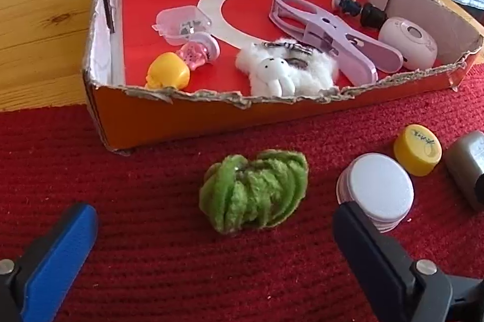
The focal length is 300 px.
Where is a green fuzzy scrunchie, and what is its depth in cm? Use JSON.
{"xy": [256, 194], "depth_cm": 10.3}
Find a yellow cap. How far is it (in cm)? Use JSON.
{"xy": [417, 150], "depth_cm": 13.4}
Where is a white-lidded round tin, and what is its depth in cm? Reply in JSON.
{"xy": [376, 189], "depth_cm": 11.8}
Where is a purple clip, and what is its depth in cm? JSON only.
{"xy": [327, 31], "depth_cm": 18.4}
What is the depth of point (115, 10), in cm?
22.8
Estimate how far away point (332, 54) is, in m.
0.183
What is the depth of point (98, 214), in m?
0.118
